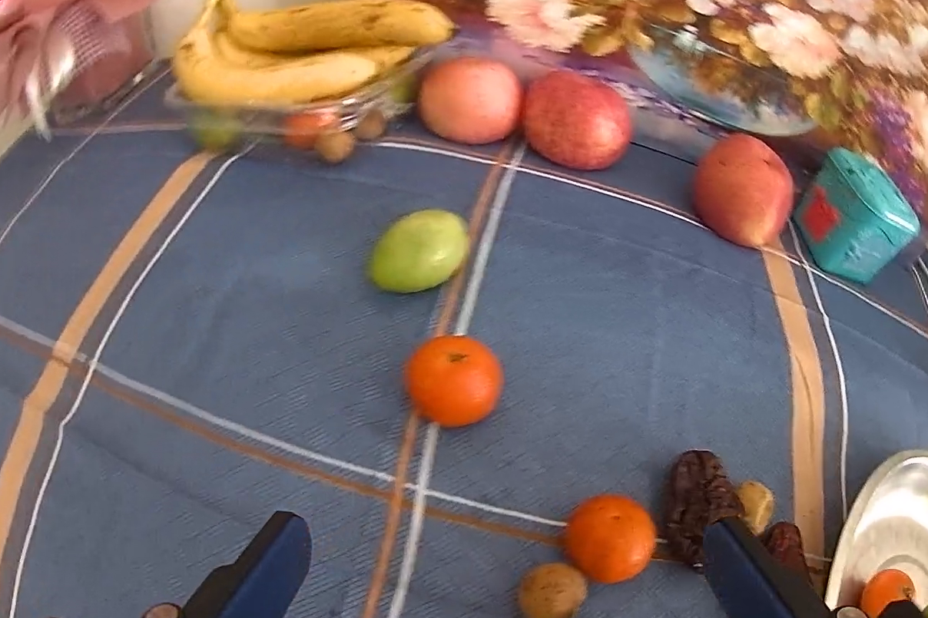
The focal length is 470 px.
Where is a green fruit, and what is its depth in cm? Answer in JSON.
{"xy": [419, 250], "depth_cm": 22.2}
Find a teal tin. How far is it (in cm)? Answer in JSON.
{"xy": [856, 218], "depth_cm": 26.8}
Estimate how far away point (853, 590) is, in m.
0.192
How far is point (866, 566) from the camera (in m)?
0.200
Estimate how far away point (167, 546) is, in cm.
16.1
